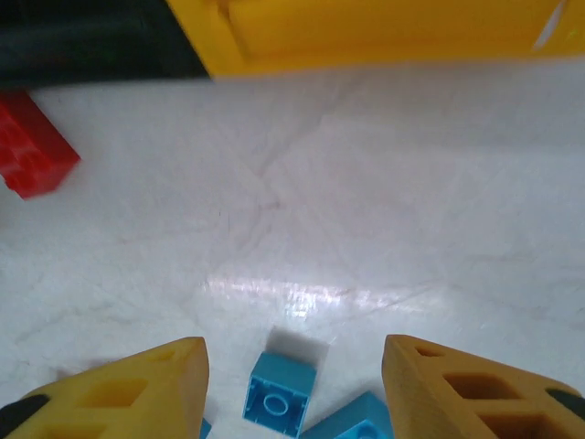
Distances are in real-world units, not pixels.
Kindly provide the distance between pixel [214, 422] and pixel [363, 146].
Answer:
~19.6 centimetres
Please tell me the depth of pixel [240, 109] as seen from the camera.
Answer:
~16.3 centimetres
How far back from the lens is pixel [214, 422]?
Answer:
~23.1 centimetres
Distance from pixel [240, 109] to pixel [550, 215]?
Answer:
~13.8 centimetres
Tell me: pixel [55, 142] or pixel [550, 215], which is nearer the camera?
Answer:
pixel [550, 215]
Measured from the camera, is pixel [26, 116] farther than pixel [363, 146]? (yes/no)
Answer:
yes
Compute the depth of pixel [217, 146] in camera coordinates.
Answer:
~17.2 centimetres
